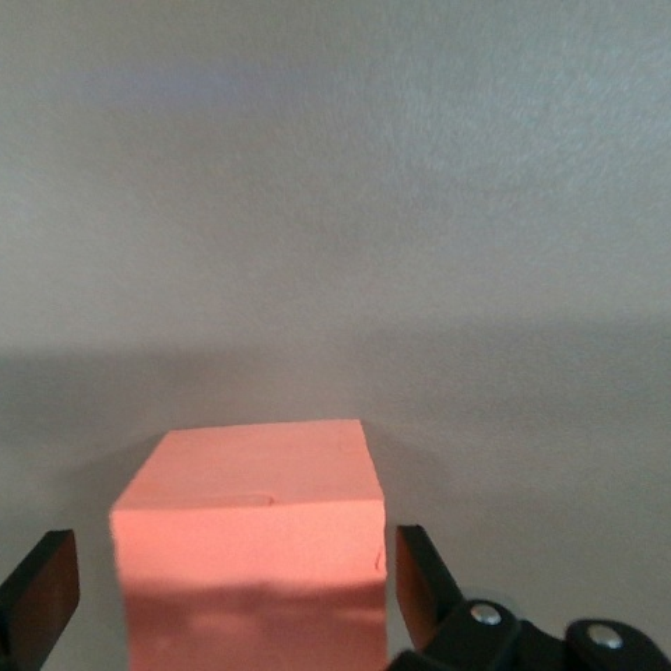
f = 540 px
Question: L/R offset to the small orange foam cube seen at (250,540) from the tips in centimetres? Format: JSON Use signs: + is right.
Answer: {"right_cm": 0.5}

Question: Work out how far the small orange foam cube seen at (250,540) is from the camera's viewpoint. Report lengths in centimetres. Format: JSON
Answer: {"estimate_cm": 11.9}

